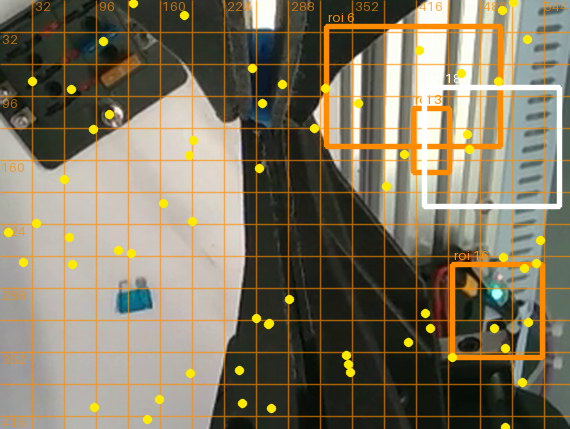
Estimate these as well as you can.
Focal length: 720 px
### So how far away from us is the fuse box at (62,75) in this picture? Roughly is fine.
31 cm

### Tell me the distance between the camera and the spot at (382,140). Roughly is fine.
43 cm

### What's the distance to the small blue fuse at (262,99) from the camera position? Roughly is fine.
13 cm

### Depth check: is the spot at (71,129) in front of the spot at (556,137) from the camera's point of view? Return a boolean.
true

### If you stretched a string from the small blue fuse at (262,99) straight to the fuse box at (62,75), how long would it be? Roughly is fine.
21 cm

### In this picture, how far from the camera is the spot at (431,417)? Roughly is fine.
18 cm

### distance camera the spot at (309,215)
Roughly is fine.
16 cm

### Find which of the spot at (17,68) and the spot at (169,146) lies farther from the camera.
the spot at (169,146)

